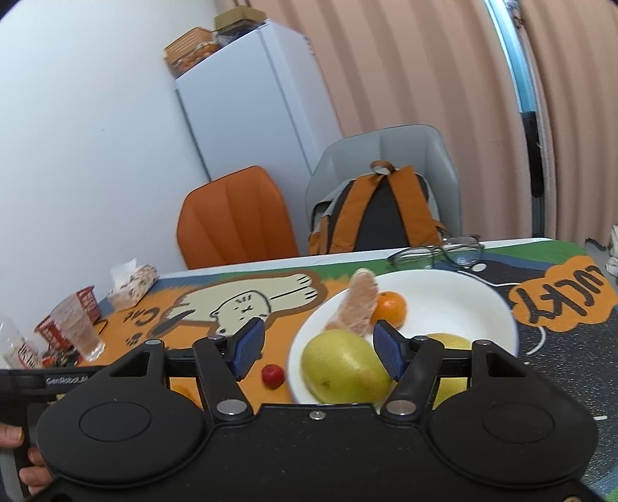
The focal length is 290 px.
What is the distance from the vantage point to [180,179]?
43.46 inches

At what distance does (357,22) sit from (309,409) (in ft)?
5.11

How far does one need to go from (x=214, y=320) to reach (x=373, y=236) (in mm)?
401

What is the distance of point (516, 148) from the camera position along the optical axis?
108.6cm

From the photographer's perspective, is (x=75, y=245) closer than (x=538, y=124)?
Yes

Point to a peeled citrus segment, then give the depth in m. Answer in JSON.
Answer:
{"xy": [357, 302], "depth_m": 0.261}

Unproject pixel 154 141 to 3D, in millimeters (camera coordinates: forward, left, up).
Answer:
(979, 671, 467)

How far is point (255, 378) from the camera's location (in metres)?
0.29

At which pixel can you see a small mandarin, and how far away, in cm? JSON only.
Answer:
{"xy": [391, 309], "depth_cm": 27.5}

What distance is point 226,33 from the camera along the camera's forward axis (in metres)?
0.90

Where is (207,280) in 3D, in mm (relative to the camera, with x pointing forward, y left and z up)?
(590, 239, -53)

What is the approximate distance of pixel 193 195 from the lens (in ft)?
3.67

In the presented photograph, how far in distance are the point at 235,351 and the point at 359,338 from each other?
0.463 ft

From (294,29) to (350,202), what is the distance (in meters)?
1.16

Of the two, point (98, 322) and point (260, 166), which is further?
point (260, 166)

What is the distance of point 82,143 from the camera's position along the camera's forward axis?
27.19 inches

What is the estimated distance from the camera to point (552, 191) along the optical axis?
3.522 feet

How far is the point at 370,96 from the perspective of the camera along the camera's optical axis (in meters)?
1.25

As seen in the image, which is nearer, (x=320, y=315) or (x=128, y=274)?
(x=320, y=315)
